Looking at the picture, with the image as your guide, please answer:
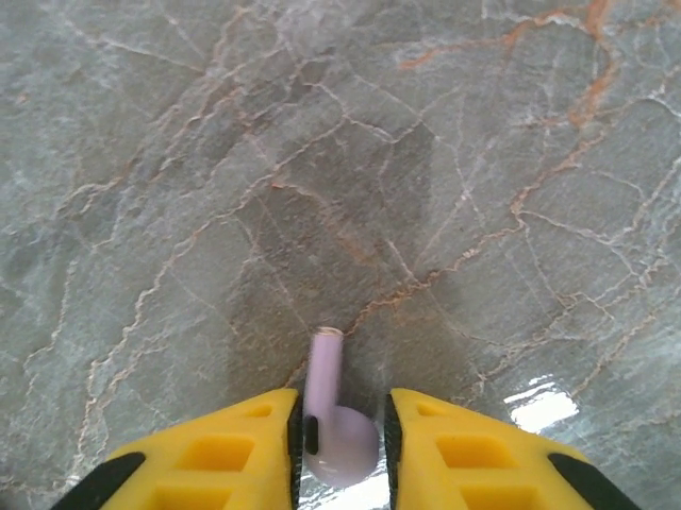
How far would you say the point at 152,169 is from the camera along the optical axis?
8.5cm

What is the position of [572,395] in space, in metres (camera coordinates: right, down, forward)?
(0.051, 0.032, 0.092)

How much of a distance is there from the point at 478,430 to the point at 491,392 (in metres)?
0.024

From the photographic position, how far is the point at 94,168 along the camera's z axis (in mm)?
85

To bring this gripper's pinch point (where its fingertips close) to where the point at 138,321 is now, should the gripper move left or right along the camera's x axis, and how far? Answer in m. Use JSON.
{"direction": "left", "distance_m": 0.046}

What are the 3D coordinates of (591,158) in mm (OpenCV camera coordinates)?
(49, -19, 82)

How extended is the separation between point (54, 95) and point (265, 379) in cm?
7.3

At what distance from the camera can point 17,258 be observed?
89 millimetres

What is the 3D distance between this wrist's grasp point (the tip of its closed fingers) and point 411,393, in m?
0.017

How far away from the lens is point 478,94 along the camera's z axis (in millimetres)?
81

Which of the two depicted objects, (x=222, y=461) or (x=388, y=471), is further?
(x=388, y=471)

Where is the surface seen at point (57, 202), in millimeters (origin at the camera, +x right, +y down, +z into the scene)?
(-60, -10, 87)

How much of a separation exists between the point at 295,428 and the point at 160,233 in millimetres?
49

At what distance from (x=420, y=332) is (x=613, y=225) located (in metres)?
0.045

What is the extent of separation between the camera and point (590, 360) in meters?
0.090

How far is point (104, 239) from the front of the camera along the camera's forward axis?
0.088 meters

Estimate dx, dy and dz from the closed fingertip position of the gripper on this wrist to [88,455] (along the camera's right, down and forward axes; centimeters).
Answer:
(-6.1, 1.3, 0.5)

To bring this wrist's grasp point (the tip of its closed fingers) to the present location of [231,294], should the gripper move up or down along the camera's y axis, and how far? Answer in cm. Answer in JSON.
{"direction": "up", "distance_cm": 2.6}

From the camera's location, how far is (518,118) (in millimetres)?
81

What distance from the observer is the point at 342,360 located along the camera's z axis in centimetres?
9.2

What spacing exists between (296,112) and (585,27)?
0.188 feet

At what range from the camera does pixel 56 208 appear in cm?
8.7

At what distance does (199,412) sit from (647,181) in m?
0.108
